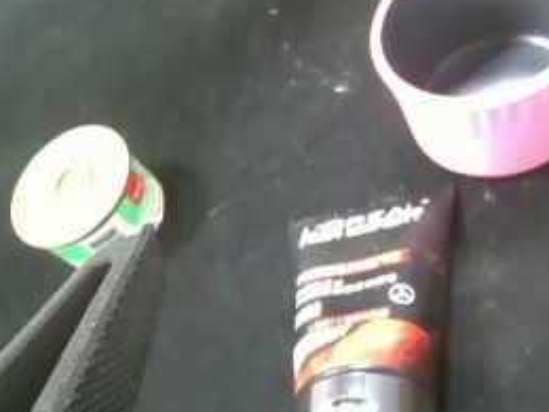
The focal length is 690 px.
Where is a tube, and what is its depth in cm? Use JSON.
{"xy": [372, 252], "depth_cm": 27.3}
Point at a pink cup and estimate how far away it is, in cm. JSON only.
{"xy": [484, 28], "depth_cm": 31.8}
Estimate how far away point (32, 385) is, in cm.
8.8
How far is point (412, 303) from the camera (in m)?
0.25
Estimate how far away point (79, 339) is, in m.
0.09
